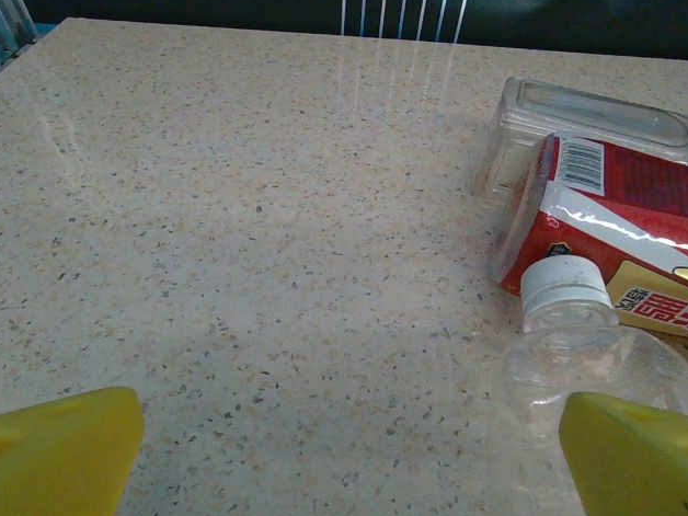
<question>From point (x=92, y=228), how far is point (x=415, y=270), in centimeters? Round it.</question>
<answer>17 centimeters</answer>
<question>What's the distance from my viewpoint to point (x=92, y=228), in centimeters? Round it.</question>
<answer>22 centimeters</answer>
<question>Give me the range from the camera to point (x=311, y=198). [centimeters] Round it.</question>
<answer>25 centimeters</answer>
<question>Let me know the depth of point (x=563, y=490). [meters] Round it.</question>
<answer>0.15 meters</answer>
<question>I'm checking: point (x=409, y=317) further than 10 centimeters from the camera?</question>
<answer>yes</answer>
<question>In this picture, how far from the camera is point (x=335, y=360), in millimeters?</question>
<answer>180 millimeters</answer>
